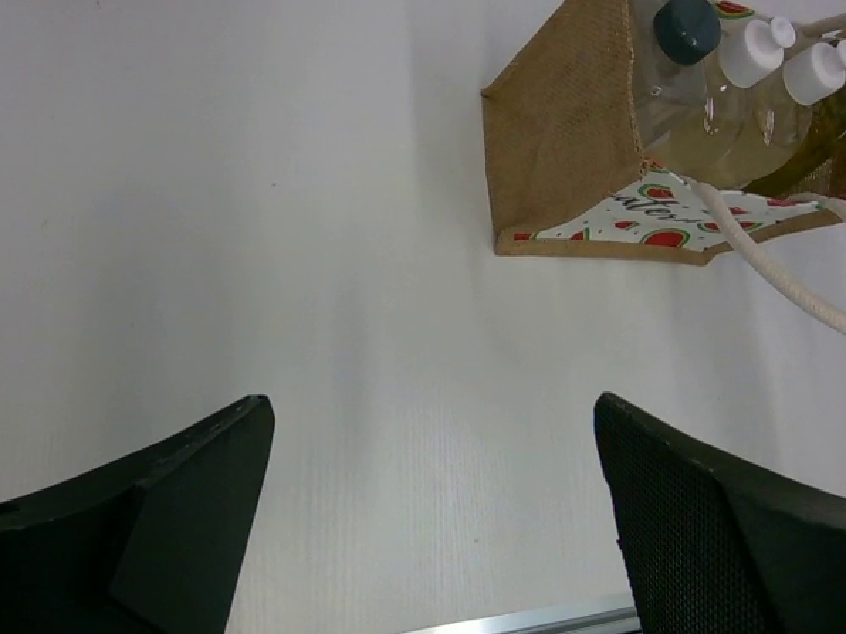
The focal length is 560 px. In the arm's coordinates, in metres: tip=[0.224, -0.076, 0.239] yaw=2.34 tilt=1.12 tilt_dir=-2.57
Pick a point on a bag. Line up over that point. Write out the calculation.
Bag: at (567, 131)
Spot straight below the gripper: (302, 436)
Offset right in the picture ~ 0.141 m
Offset up in the picture ~ 0.188 m
Picture right, in the arm's axes = (cos(yaw), sin(yaw)) = (cos(2.34), sin(2.34)) = (-0.696, 0.718)
Picture up, in the arm's axes = (-sin(yaw), cos(yaw)) = (-0.718, -0.696)
Move = offset right * picture right + offset up * picture up = 0.141 * (-0.696, 0.718) + 0.188 * (-0.718, -0.696) = (-0.233, -0.030) m
New position = tip + move = (0.224, -0.076) + (-0.233, -0.030) = (-0.009, -0.106) m
Length of the move = sqrt((-0.233)**2 + (-0.030)**2) = 0.235 m
Lined up before the move (within 0.02 m)? 0.235 >= 0.02, so no
